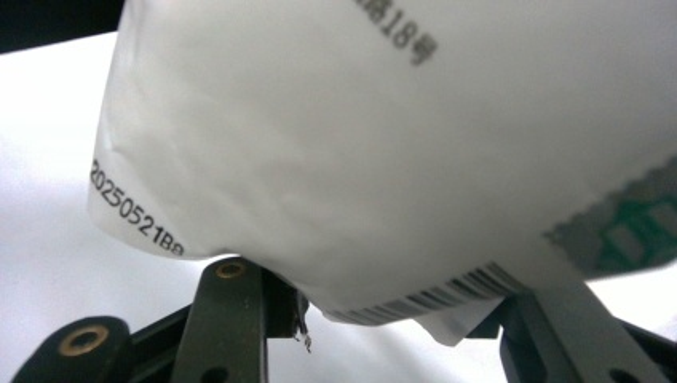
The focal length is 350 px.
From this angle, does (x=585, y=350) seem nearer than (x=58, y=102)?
Yes

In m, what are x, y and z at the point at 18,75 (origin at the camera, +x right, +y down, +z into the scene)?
(-0.234, -0.086, 0.253)

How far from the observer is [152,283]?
0.141 metres

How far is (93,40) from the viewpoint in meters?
0.304

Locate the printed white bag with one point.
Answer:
(384, 144)

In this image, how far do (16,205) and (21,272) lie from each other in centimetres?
4.3

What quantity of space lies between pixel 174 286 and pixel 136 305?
1.5cm

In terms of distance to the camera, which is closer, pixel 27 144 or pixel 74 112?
pixel 27 144

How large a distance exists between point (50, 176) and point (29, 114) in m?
0.073

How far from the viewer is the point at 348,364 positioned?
131 mm

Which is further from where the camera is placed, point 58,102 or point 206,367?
point 58,102

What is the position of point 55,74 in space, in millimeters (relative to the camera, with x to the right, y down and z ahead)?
(-212, -89, 259)

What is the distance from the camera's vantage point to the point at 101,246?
15.0 cm

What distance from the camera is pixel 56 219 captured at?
15.9 centimetres

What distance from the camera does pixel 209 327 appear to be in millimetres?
61

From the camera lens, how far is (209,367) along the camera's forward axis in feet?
0.174

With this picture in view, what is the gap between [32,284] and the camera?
5.35 inches

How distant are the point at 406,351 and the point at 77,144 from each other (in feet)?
0.686
